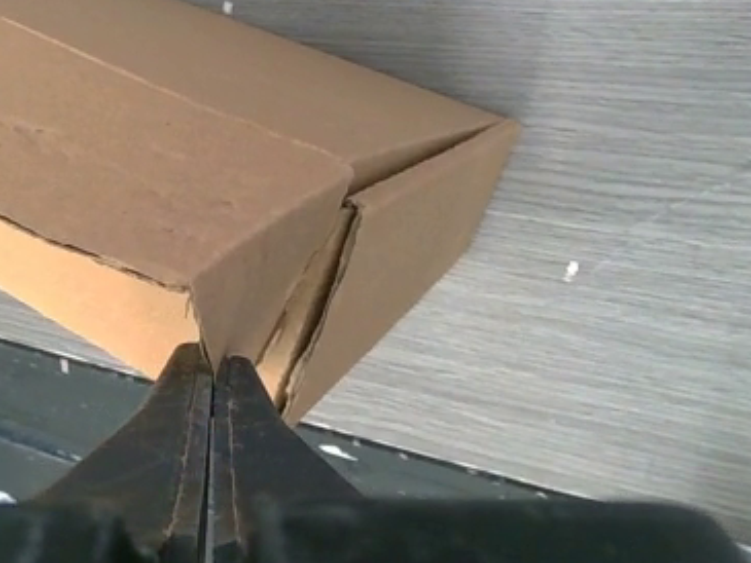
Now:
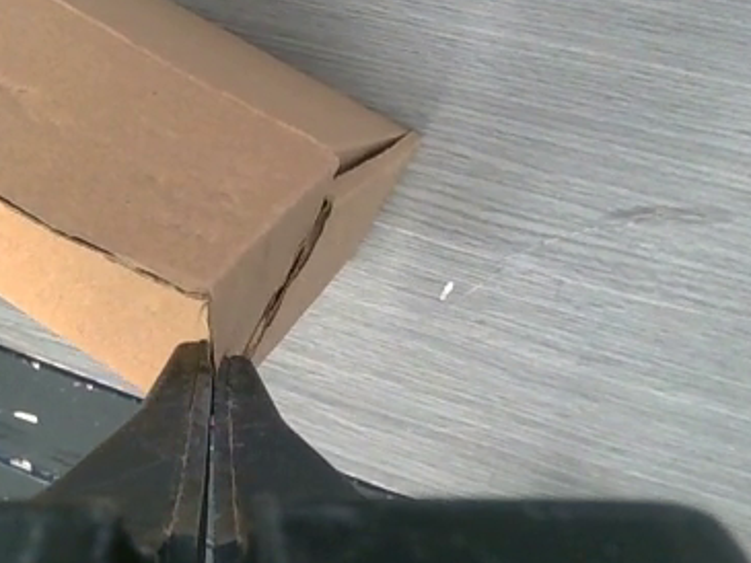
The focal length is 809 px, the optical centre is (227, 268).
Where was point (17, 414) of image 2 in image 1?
hidden
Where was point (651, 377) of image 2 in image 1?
out of view
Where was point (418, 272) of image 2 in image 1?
[538, 255]
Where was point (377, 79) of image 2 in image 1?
[467, 65]
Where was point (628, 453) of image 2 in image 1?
out of view
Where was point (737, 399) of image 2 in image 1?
out of view
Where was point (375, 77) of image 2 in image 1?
[464, 64]
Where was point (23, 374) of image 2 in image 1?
hidden
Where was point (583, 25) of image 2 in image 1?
out of view
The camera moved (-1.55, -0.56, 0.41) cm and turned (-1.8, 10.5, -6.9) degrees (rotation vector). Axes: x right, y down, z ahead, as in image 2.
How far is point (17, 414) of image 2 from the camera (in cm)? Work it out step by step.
Match in image 1: hidden, so can't triangulate
Depth by eye ≈ 41.6 cm
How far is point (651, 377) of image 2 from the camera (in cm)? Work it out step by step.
Match in image 1: out of view, so can't triangulate
Depth by eye ≈ 31.9 cm
